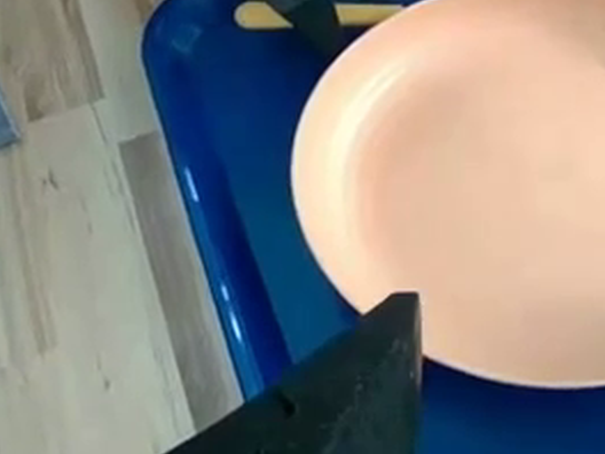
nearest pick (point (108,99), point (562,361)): point (562,361)
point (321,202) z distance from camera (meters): 0.376
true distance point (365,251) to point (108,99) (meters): 0.193
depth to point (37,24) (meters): 0.515
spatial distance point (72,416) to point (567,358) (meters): 0.217
